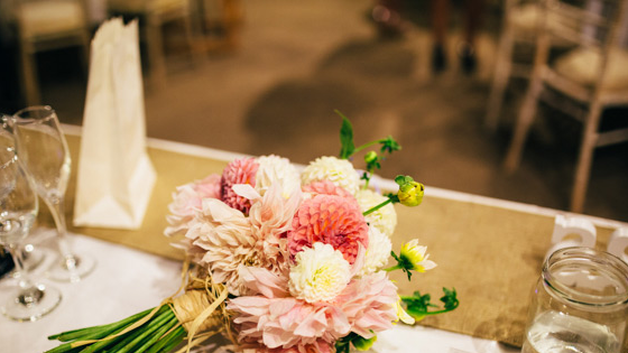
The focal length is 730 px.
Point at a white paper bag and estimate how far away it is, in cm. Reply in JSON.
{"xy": [113, 135], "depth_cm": 91.1}
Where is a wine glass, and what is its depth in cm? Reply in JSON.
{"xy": [51, 178], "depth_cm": 83.2}
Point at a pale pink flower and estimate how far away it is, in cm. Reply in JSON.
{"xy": [312, 318], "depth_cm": 65.1}
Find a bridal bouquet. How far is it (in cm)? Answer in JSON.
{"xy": [266, 277], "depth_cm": 68.0}
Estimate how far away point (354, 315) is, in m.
0.663
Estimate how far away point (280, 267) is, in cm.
69.2
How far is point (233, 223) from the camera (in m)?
0.701
